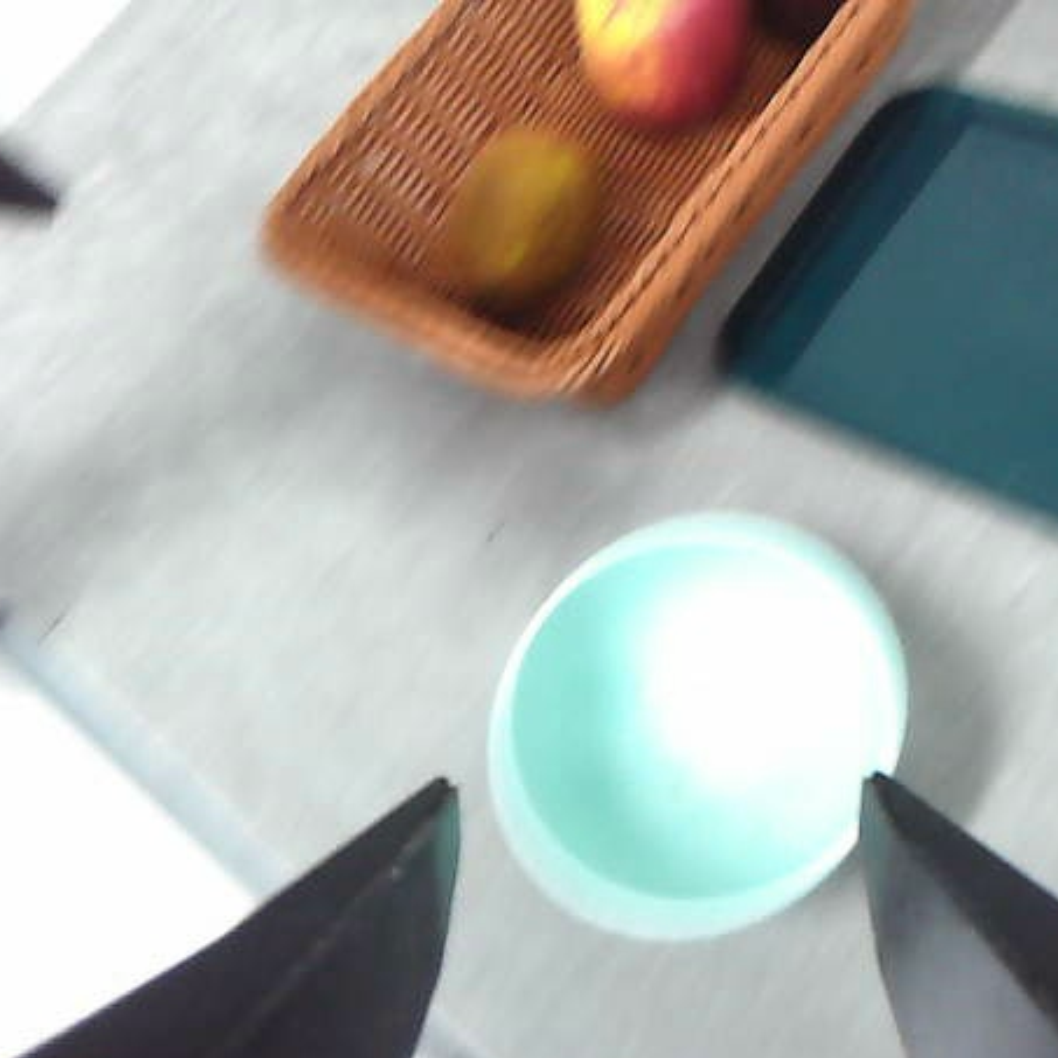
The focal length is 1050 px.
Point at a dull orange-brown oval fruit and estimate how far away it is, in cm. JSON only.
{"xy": [521, 213], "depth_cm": 41.6}
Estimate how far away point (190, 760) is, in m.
0.414
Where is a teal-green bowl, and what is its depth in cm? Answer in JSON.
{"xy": [699, 722], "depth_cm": 35.9}
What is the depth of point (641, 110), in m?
0.436
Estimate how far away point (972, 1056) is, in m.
0.089
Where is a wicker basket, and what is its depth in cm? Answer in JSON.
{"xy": [592, 197], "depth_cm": 43.3}
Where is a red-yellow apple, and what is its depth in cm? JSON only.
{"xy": [664, 45], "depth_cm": 41.2}
